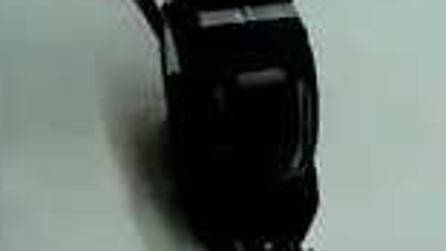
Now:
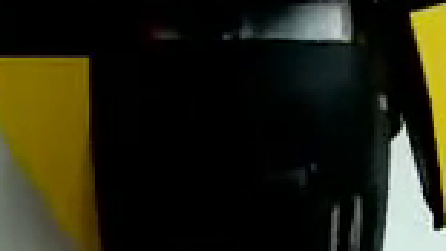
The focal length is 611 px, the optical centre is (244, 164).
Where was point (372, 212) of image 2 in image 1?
[308, 85]
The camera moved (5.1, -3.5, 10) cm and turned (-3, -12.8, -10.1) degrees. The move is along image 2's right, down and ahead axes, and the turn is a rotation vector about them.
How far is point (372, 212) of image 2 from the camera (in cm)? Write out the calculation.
Match in image 1: (308, 85)
Lens distortion: small
Without the rotation = (308, 85) rotated by (3, 12.8, 10.1) degrees = (469, 73)
Disparity in y = 73 − 212 = -139 px
Pixels from centre = 73 − 164 = -91 px
Depth = (focal length × move down − pixels from centre × move ahead) / disparity = (611 × (-3.5) − (-91) × 10) / (-139) = (-2138.5 − (-910)) / (-139) = -1228.5 / (-139) = 8.8 cm
